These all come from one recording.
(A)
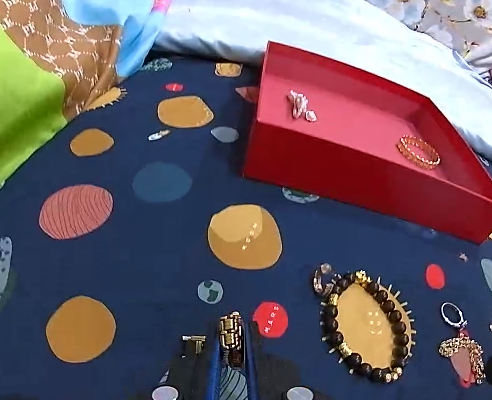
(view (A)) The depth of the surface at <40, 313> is 13.5 centimetres.
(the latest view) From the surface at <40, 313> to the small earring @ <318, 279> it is 15.7 centimetres.
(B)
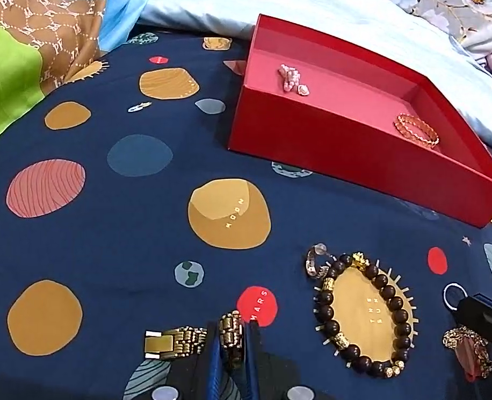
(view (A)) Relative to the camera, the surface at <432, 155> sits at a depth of 36.5 centimetres.
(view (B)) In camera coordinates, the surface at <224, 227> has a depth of 17.6 centimetres.
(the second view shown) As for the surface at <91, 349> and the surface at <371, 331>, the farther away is the surface at <371, 331>.
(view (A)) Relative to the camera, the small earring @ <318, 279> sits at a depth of 18.9 centimetres.
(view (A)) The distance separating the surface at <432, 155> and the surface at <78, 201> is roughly 38.5 centimetres.
